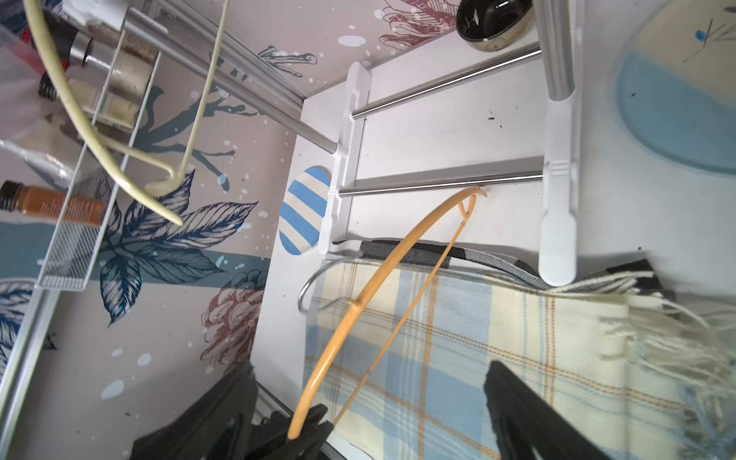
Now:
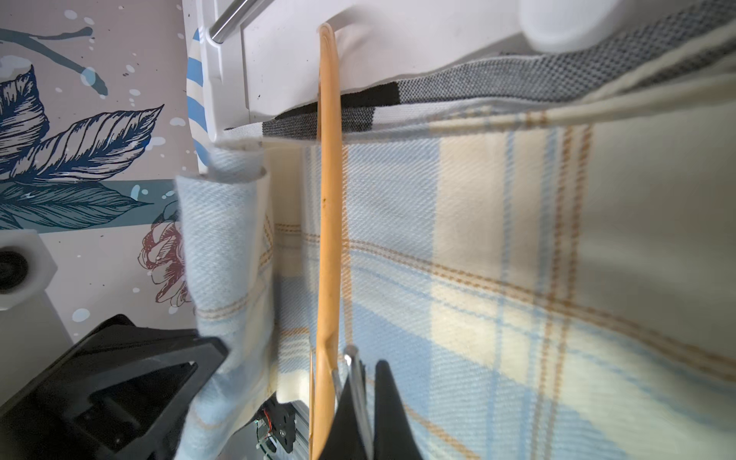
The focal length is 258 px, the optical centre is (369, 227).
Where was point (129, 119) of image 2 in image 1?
[234, 208]
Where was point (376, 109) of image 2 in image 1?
[452, 258]
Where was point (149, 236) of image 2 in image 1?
[216, 298]
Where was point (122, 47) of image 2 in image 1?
[246, 164]
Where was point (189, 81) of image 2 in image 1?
[289, 193]
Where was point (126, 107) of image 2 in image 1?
[236, 200]
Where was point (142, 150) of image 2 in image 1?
[234, 230]
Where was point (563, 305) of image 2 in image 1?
[551, 369]
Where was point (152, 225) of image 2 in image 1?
[221, 289]
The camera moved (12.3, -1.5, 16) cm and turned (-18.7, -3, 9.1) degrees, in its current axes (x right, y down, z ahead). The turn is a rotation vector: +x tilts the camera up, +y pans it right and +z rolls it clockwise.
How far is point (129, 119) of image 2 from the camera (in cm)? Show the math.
Match in image 1: (234, 208)
Lens distortion: small
Without the rotation = (234, 208) rotated by (18.7, 3, -9.1) degrees = (234, 143)
Shift in x = 234 - 129 = 105 px
Pixels from centre = 234 - 369 = -135 px
Depth = (focal length * move right - pixels from centre * move ahead) / shift = (258 * 12.3 - (-135) * 16) / 105 = (3173.4 - (-2160)) / 105 = 5333.4 / 105 = 50.8 cm
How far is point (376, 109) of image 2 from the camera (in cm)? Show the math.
Match in image 1: (452, 258)
Lens distortion: small, but non-square pixels can throw off triangulation
Depth: about 18.6 cm
